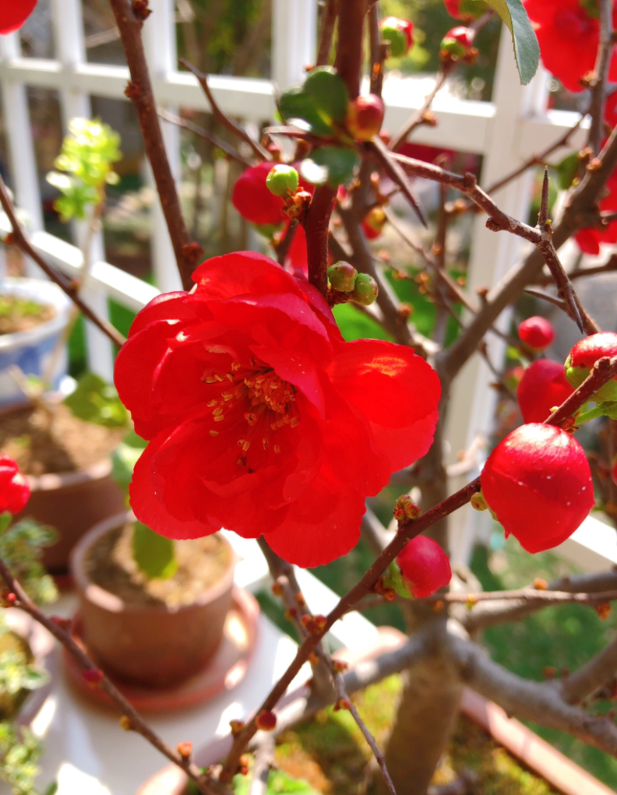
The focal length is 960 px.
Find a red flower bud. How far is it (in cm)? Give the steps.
Location: (537, 486)
Edges: (531, 423), (545, 547)
Apparent size = √((545 - 531)² + (547 - 423)²) = 125 px
Actual size ≈ 1.7 cm
Distance = focal length × actual size / apparent size = 960 × 1.7 / 125 = 13.1 cm
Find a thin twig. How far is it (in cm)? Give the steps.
Location: (223, 116)
Edges: (180, 59), (263, 159)
Apparent size = √((263 - 180)² + (159 - 59)²) = 130 px
Actual size ≈ 3.1 cm
Distance = focal length × actual size / apparent size = 960 × 3.1 / 130 = 22.9 cm
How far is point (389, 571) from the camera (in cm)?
16.6
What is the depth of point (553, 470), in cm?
12.9
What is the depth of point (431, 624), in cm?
25.8
